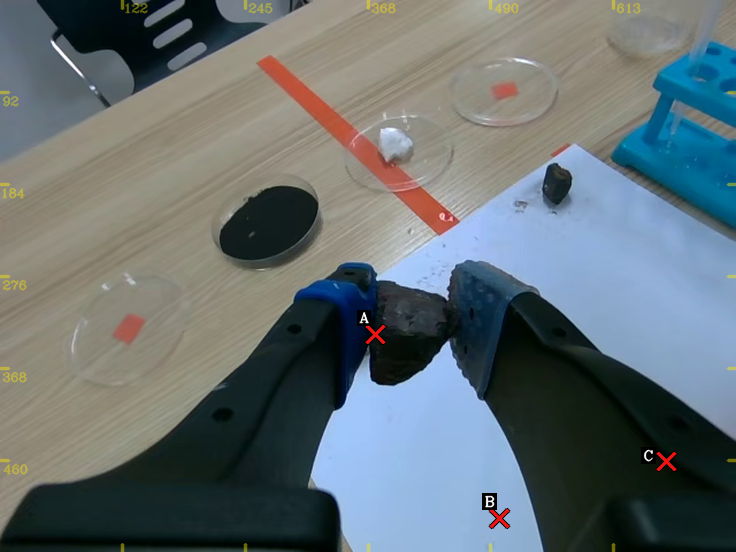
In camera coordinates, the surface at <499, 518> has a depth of 23 centimeters.
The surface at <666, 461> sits 6 centimeters from the camera.
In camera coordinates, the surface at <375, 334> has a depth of 13 centimeters.
